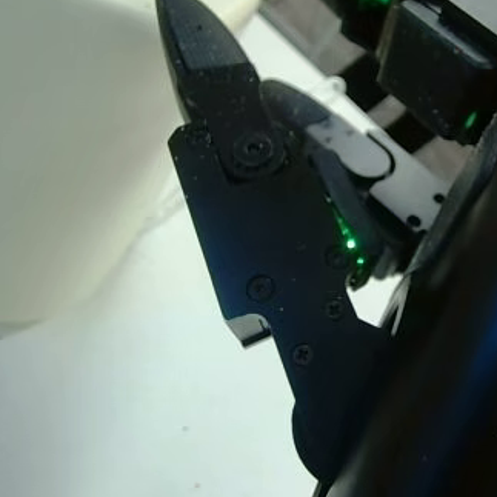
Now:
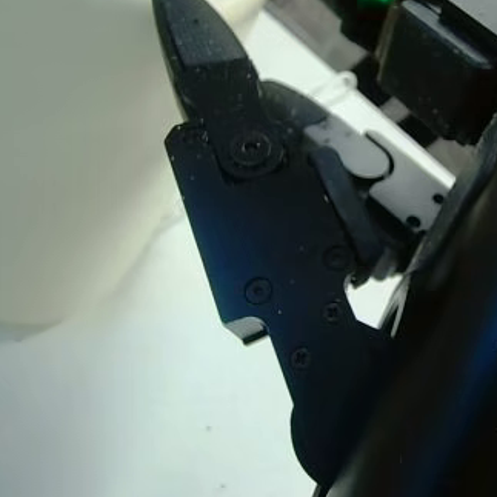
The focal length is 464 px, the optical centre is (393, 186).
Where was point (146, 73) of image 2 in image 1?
[136, 83]
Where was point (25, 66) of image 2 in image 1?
[17, 74]
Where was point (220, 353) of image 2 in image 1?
[199, 353]
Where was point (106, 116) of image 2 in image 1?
[95, 122]
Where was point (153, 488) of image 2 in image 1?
[127, 486]
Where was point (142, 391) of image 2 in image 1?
[120, 390]
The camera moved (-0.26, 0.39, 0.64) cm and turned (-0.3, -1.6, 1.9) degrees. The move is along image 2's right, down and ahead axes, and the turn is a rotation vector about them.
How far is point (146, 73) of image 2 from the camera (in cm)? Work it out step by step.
Same point in image 1: (136, 83)
Lens distortion: small
Corrected for the turn = (136, 83) rotated by (0.3, 1.6, -1.9) degrees = (149, 90)
Shift in y = 90 - 73 = 17 px
Pixels from centre = 90 - 186 = -96 px
Depth = (focal length × move down - pixels from centre × move ahead) / shift = (464 × 0.39 - (-96) × 0.64) / 17 = (180.96 - (-61.44)) / 17 = 242.4 / 17 = 14.3 cm
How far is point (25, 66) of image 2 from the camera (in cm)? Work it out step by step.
Same point in image 1: (17, 74)
Lens distortion: small
Corrected for the turn = (17, 74) rotated by (0.3, 1.6, -1.9) degrees = (34, 86)
Shift in y = 86 - 66 = 20 px
Pixels from centre = 86 - 186 = -100 px
Depth = (focal length × move down - pixels from centre × move ahead) / shift = (464 × 0.39 - (-100) × 0.64) / 20 = (180.96 - (-64)) / 20 = 244.96 / 20 = 12.2 cm
